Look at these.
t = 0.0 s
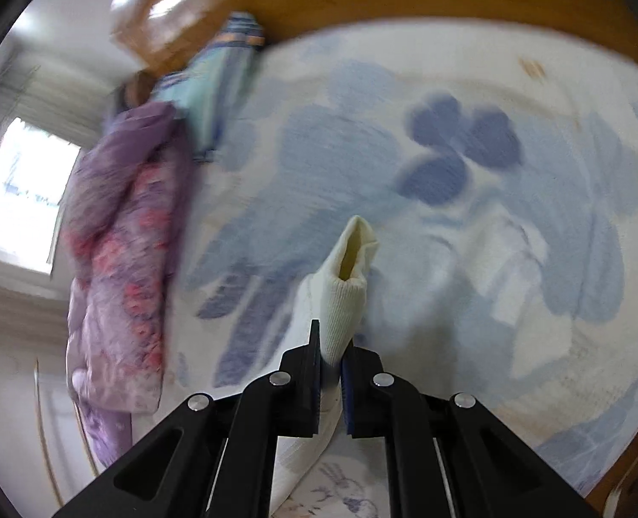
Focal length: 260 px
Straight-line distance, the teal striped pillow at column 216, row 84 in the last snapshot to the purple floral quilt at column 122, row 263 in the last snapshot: 455 mm.
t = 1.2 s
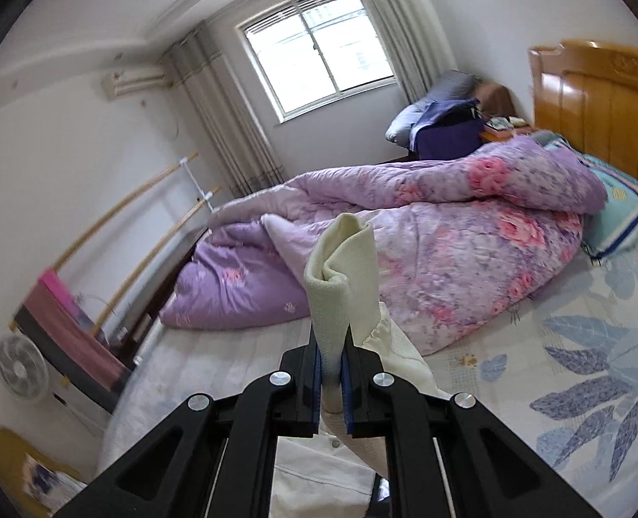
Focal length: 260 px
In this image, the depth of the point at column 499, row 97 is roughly 1317 mm.
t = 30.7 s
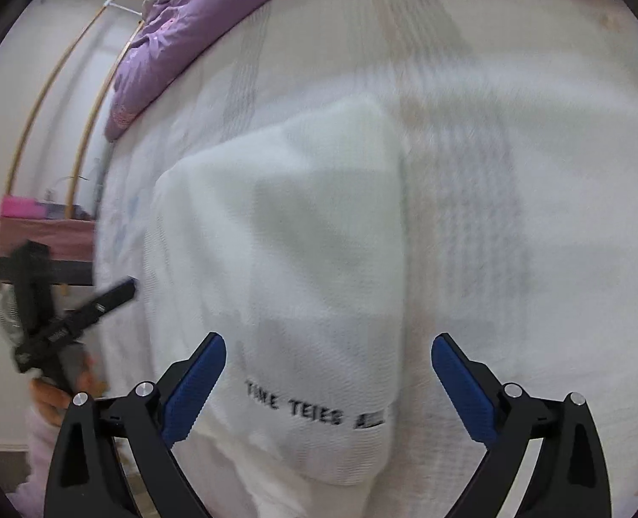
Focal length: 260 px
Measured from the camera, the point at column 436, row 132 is 116 mm away.
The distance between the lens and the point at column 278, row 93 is 193 mm.
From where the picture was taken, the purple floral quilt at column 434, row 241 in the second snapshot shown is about 585 mm away.
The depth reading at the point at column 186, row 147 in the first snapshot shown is 562 mm.
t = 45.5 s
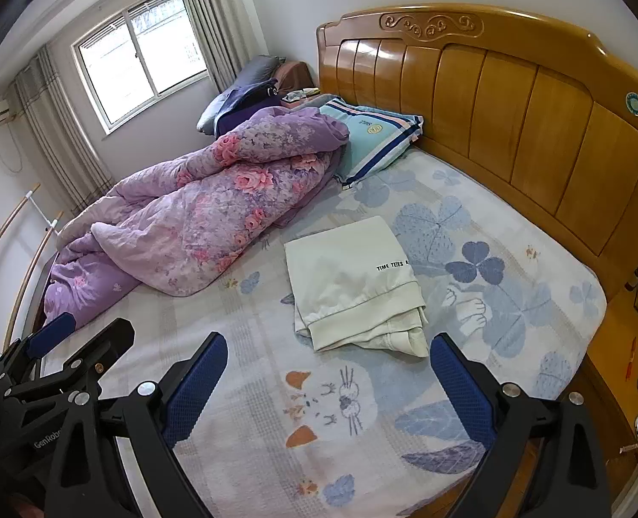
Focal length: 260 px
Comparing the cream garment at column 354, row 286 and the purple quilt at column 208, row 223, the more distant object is the purple quilt.
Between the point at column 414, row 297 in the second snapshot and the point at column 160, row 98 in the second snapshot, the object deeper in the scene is the point at column 160, row 98 in the second snapshot.
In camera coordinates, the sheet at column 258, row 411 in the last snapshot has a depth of 469 mm.
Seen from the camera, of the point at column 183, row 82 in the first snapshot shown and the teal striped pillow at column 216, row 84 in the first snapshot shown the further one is the point at column 183, row 82 in the first snapshot shown.
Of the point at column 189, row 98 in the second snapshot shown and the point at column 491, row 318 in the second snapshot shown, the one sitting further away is the point at column 189, row 98 in the second snapshot shown.
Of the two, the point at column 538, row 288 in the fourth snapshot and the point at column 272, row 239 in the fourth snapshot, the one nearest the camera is the point at column 538, row 288 in the fourth snapshot.
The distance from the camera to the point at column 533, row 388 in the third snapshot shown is 81 mm.
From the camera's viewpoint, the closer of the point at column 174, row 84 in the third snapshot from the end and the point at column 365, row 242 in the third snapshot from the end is the point at column 365, row 242 in the third snapshot from the end.
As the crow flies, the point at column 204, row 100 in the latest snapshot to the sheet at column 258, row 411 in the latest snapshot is 3074 mm.
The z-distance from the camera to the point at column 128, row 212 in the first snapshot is 466 mm.
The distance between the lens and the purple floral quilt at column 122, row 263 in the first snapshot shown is 449 mm.
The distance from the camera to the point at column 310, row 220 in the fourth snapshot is 812 mm.
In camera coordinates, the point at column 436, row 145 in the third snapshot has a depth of 116 mm.
